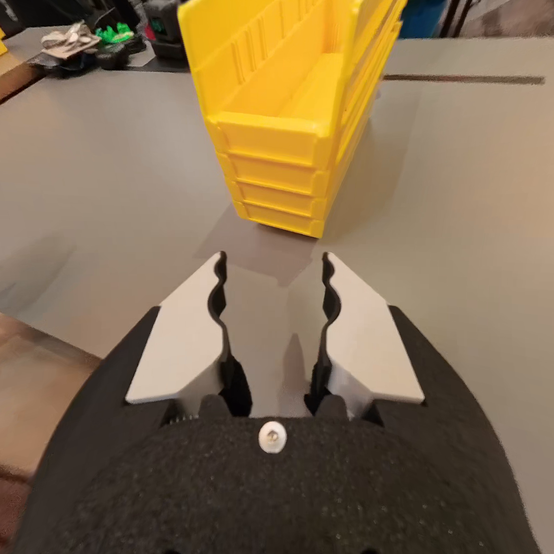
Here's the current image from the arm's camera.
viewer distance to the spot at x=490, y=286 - 22.0 cm.
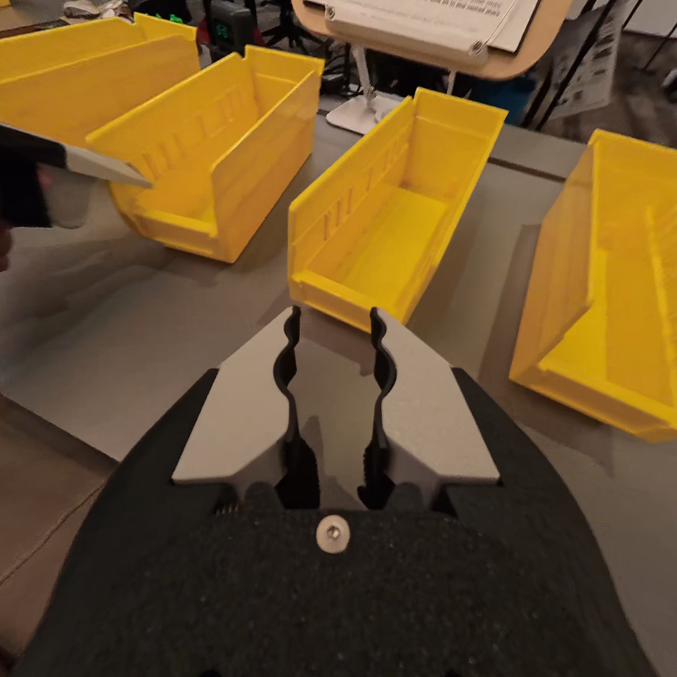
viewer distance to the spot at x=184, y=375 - 22.7 cm.
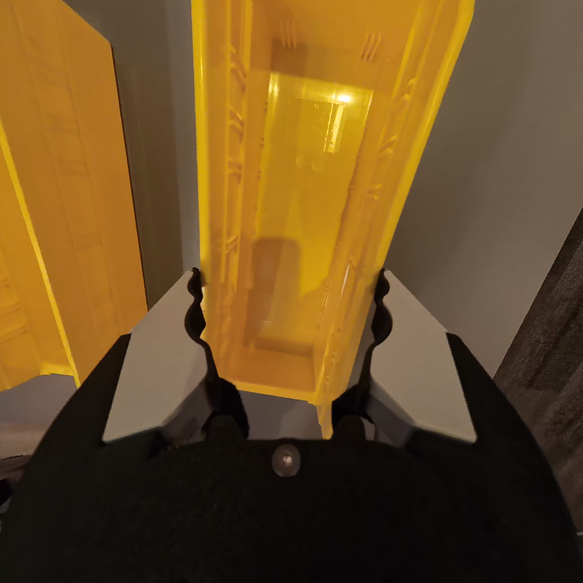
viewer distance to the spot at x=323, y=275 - 23.3 cm.
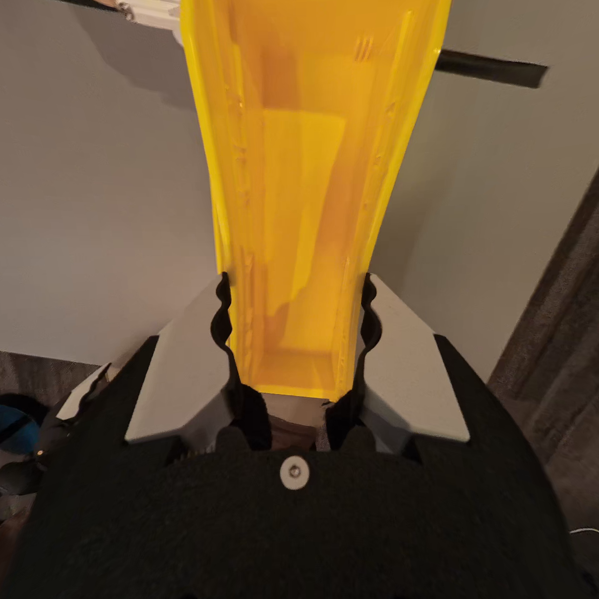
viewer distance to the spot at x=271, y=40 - 16.1 cm.
